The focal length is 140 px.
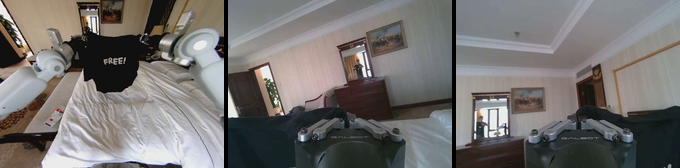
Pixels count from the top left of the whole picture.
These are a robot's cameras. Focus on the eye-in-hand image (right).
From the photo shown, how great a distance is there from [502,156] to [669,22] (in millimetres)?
3335

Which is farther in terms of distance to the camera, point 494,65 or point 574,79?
point 574,79

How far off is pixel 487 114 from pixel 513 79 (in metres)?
0.94

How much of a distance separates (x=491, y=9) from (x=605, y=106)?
2.47m

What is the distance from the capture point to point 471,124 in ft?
9.06

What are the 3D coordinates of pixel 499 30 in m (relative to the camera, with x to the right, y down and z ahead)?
(-1.065, -0.842, 2.095)

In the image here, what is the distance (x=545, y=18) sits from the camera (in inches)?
75.85

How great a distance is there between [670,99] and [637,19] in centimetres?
120.9

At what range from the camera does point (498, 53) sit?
2552 mm

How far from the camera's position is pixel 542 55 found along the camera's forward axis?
285.5 cm

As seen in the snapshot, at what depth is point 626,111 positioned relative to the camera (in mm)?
2371

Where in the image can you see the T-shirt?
[652,137]

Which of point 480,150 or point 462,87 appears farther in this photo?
point 462,87

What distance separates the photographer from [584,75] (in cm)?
361.8

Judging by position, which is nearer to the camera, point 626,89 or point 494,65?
point 626,89

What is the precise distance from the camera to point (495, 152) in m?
2.45

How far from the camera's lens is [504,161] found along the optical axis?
246.5cm

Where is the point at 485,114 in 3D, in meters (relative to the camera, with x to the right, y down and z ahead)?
(-1.744, 0.602, 2.869)
